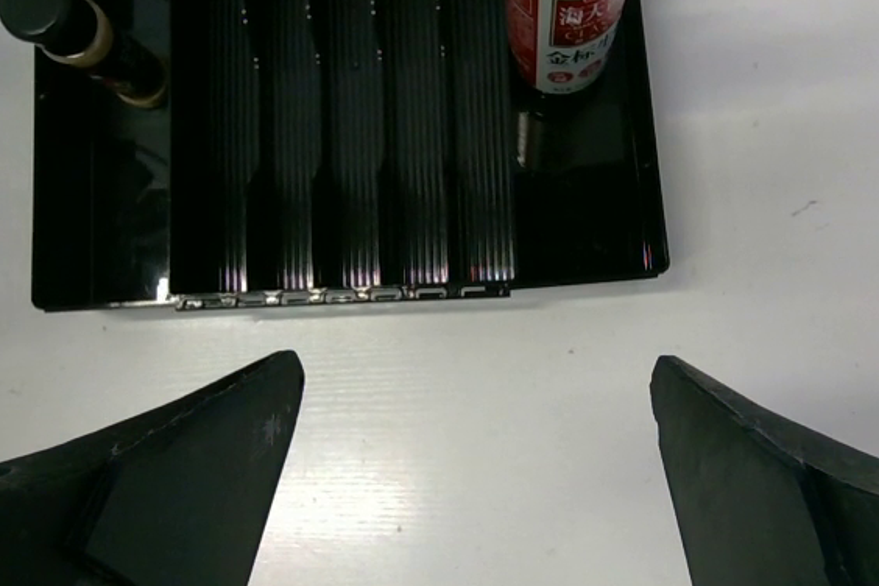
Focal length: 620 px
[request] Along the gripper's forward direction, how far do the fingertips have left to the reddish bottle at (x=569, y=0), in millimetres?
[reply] 200 mm
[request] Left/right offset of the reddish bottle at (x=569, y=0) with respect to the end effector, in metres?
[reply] 0.037 m right
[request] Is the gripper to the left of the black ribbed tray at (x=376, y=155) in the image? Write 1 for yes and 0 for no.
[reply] 0
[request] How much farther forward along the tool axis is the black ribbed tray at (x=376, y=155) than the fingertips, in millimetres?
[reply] 253 mm
